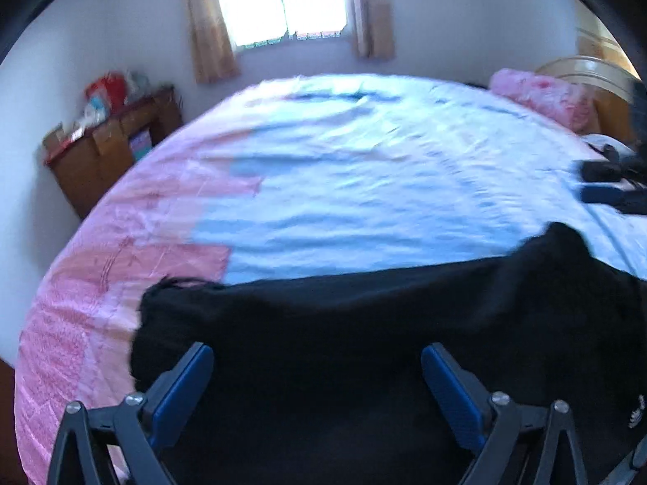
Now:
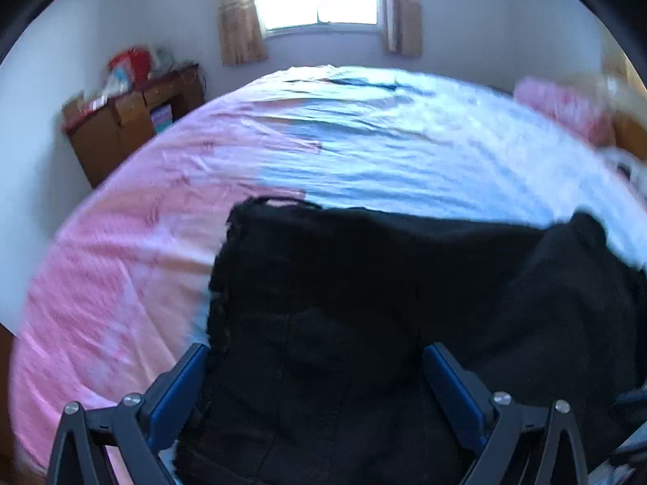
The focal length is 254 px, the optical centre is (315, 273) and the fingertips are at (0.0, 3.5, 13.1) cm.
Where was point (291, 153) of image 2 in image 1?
[228, 199]
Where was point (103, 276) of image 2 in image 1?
[69, 340]
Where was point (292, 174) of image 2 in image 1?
[224, 226]
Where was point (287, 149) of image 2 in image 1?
[225, 195]
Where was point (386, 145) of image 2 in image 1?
[330, 174]
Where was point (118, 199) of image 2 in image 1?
[78, 261]
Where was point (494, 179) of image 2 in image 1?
[450, 198]
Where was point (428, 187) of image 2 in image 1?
[365, 224]
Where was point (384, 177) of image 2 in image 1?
[317, 219]
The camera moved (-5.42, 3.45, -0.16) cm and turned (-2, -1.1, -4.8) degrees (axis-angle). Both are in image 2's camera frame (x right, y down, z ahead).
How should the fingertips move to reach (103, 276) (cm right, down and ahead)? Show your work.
Same point in image 1: (69, 340)
Lens distortion: too large to triangulate
Depth by eye: about 14.6 cm
Right of the camera: about -16.4 cm
Down from the camera: about 0.2 cm
From the fingertips = (right, down, depth) - fingertips = (-16.4, 0.2, 14.6) - (0.0, 3.5, 13.1) = (-16.4, -3.3, 1.5) cm
Would the fingertips close on that exact spot? no
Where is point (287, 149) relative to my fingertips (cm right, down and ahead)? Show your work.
Same point in image 1: (225, 195)
Lens distortion: too large to triangulate
Depth by eye: about 25.3 cm
Right of the camera: about -3.1 cm
Down from the camera: about -13.6 cm
From the fingertips = (right, down, depth) - fingertips = (-3.1, -13.6, 25.3) - (0.0, 3.5, 13.1) = (-3.1, -17.1, 12.2) cm
Would the fingertips close on that exact spot? no
